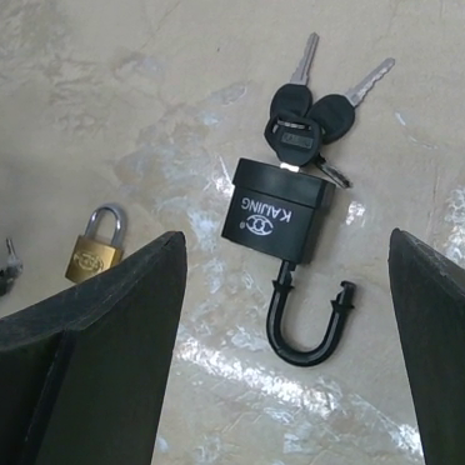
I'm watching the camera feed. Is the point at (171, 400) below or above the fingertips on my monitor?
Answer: below
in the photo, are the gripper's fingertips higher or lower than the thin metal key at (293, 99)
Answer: lower
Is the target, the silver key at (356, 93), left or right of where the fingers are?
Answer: right
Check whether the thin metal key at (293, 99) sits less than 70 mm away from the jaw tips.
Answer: nope
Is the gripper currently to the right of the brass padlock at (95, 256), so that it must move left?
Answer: yep
